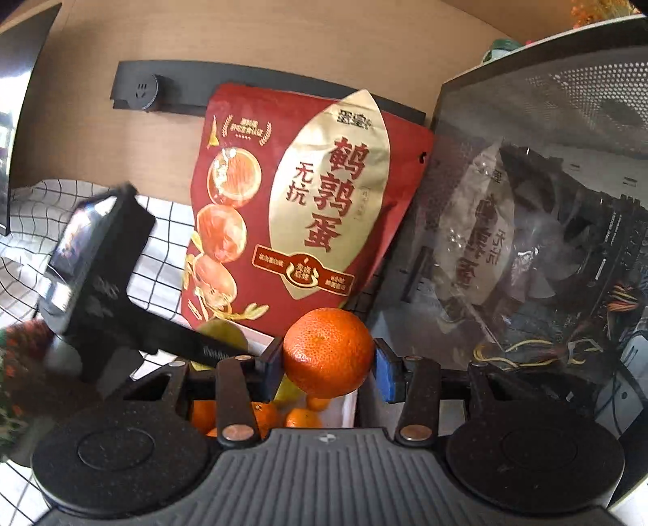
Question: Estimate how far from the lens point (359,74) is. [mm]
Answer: 345 millimeters

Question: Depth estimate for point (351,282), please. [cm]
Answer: 34.3 centimeters

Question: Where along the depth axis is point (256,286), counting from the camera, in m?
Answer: 0.353 meters

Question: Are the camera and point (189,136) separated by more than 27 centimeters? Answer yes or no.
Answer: yes

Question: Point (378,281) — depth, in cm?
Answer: 38.9 centimeters

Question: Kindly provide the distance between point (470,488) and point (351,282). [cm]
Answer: 30.7 centimeters

